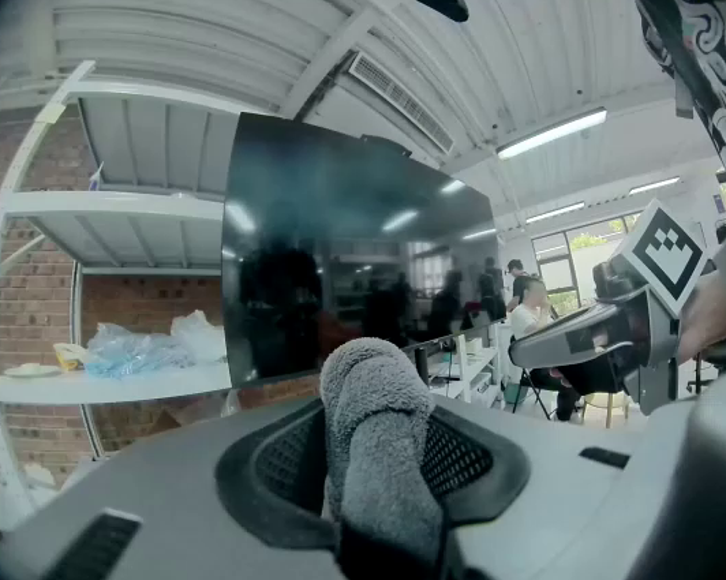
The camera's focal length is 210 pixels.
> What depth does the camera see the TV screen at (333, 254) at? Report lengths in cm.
50.6 centimeters or so.
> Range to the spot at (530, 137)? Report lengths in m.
1.350 meters, roughly.
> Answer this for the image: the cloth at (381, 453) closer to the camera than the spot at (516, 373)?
Yep.
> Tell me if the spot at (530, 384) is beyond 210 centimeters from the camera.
Nope.
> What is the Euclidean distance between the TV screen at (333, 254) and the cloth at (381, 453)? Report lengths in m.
I get 0.479 meters.
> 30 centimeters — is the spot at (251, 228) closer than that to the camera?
Nope.
